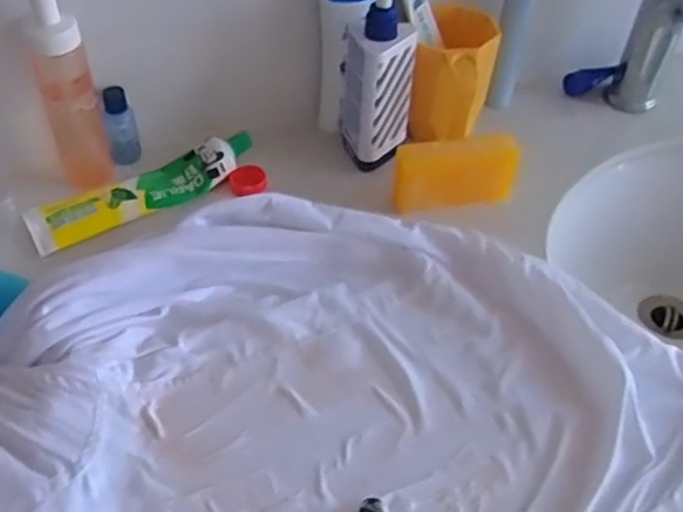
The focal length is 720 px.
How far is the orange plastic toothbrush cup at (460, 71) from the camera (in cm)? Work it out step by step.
Endpoints: (462, 4), (428, 142)
Real size: about 12.8 cm
Size in the image = sqrt((462 - 428)^2 + (142 - 4)^2) = 142 px
Distance from the camera = focal length * real size / size in the image = 720 * 12.8 / 142 = 64.9 cm
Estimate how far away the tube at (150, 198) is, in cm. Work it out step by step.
Endpoints: (30, 233), (251, 145)
Real size: about 20.9 cm
Size in the image = sqrt((251 - 30)^2 + (233 - 145)^2) = 238 px
Distance from the camera = focal length * real size / size in the image = 720 * 20.9 / 238 = 63.2 cm
